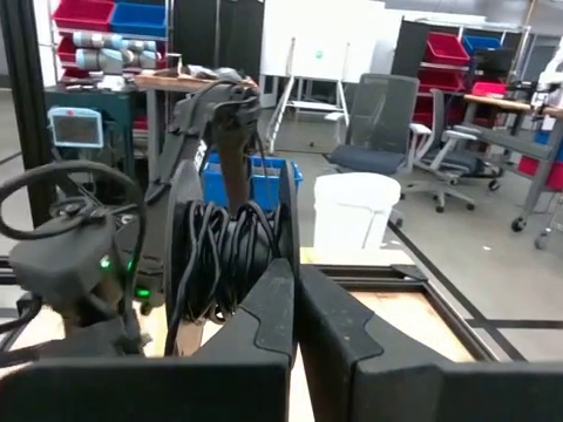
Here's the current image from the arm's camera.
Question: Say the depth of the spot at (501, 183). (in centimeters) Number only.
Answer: 428.0

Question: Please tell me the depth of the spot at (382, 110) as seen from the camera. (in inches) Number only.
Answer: 116.5

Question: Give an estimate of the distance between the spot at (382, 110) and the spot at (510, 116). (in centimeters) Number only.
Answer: 150.3

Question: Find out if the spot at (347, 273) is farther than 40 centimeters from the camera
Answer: yes

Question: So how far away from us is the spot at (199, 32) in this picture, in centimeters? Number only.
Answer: 353.0

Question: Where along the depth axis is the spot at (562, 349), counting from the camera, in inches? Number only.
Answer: 74.1

